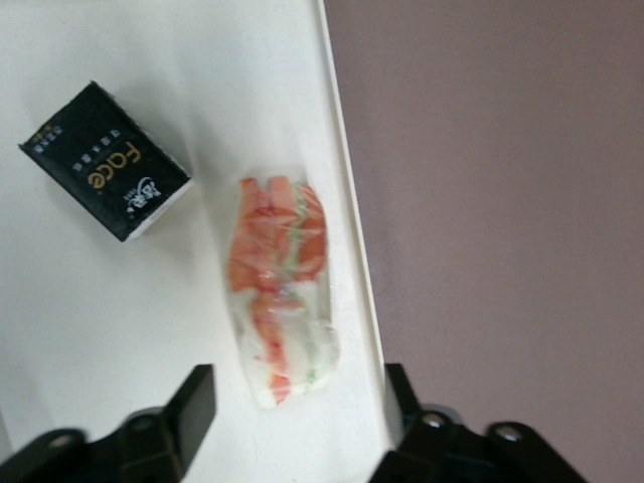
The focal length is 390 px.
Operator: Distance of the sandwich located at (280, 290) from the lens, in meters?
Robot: 0.228 meters
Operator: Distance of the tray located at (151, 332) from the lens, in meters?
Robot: 0.252 meters
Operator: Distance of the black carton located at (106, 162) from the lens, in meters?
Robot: 0.210 meters
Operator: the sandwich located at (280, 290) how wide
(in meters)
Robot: 0.062 meters
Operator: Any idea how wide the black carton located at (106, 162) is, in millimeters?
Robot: 52 millimeters
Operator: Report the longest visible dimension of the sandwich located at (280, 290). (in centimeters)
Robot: 14.3 centimeters
